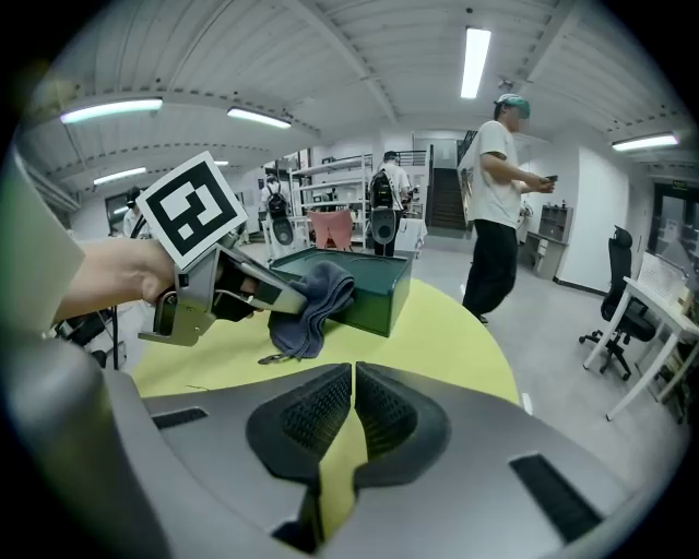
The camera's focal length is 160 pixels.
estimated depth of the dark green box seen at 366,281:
9.4 in
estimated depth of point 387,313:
8.5 in
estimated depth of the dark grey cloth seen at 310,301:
8.4 in
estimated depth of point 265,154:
150.2 in
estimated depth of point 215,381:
6.3 in
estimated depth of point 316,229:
99.4 in
